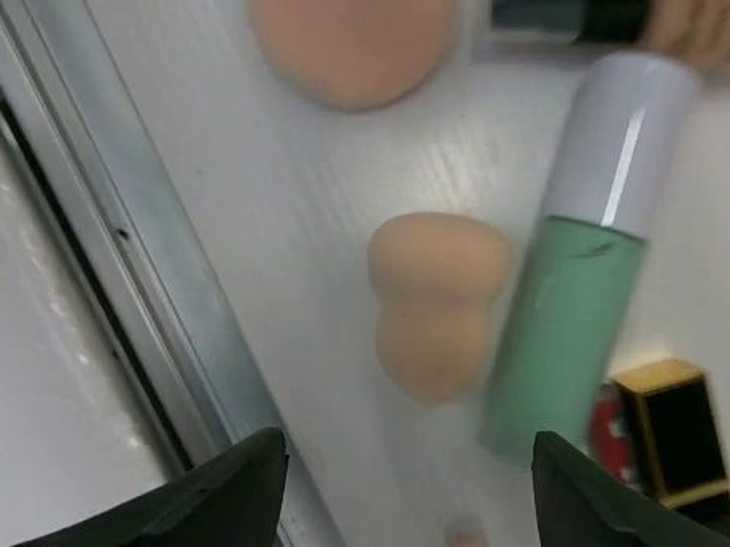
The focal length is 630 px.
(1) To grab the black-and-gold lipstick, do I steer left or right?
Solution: right
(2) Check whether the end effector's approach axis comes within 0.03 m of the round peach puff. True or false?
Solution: false
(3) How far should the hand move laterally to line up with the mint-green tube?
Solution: right: 0.048 m
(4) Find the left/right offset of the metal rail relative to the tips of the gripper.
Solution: left: 0.086 m
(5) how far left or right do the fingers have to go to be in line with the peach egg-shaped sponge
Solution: right: 0.007 m
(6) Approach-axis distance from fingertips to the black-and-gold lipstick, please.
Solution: 0.024 m
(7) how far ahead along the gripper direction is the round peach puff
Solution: 0.106 m
